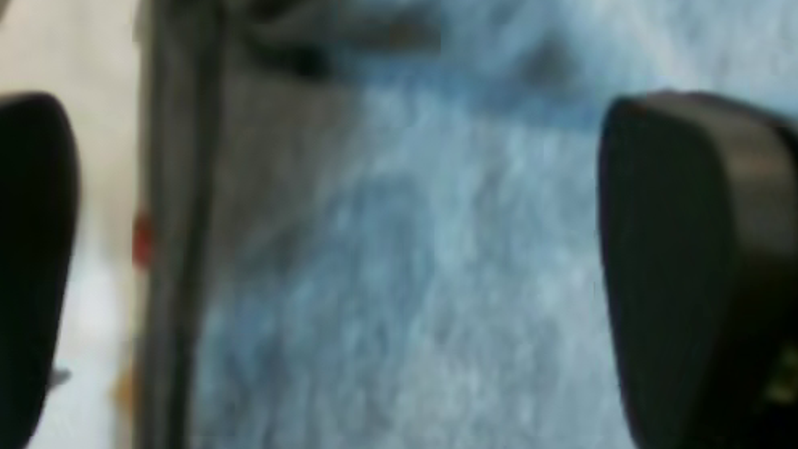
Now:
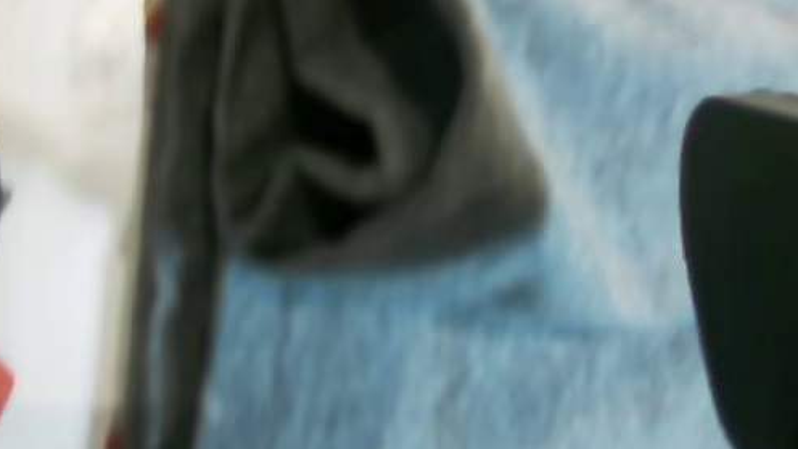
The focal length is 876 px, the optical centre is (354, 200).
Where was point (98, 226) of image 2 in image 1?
[110, 10]
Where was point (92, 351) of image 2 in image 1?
[114, 136]
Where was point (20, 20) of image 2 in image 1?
out of view
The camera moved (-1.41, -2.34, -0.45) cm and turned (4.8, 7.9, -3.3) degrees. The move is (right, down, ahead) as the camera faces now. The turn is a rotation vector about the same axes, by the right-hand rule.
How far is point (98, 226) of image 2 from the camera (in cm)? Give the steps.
In image 1: (110, 10)
Lens distortion: small
Corrected for the turn = (110, 10) rotated by (-4.8, -7.9, 3.3) degrees = (-11, 61)
Parallax in y = 61 − 226 = -165 px
Pixels from centre = 61 − 200 = -139 px
Depth = (focal length × move down − pixels from centre × move ahead) ÷ parallax = (876 × (-2.34) − (-139) × (-0.45)) ÷ (-165) = (-2049.84 − 62.55) ÷ (-165) = -2112.39 ÷ (-165) = 12.8 cm
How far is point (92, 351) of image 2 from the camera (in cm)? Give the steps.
In image 1: (114, 136)
Lens distortion: small
Corrected for the turn = (114, 136) rotated by (-4.8, -7.9, 3.3) degrees = (-19, 190)
Parallax in y = 190 − 351 = -161 px
Pixels from centre = 190 − 200 = -10 px
Depth = (focal length × move down − pixels from centre × move ahead) ÷ parallax = (876 × (-2.34) − (-10) × (-0.45)) ÷ (-161) = (-2049.84 − 4.5) ÷ (-161) = -2054.34 ÷ (-161) = 12.8 cm
